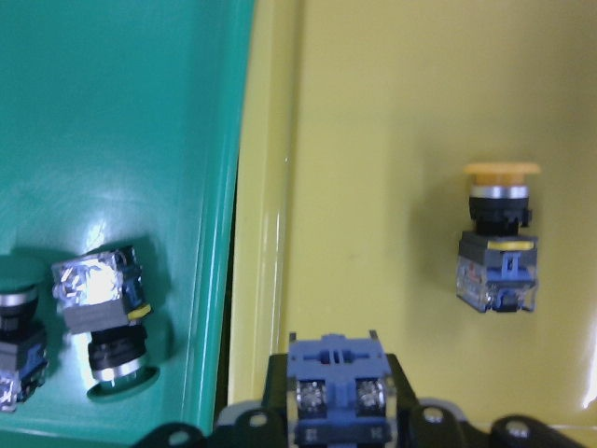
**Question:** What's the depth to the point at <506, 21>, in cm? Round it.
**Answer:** I'd say 24cm.

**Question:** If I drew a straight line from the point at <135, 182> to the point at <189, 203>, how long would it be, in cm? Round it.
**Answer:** Best guess: 3cm.

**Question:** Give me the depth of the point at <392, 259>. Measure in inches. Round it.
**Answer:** About 10in from the camera.

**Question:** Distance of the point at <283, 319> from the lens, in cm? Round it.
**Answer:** 26cm or so.

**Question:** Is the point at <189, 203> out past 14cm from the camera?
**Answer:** Yep

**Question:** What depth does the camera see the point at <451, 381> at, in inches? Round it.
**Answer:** 10in from the camera.

